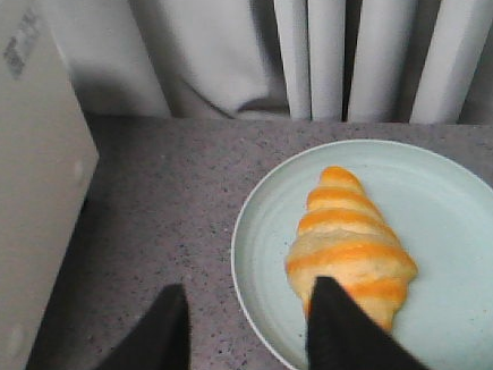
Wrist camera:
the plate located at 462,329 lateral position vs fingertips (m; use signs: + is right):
+0.14
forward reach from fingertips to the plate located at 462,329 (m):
0.20
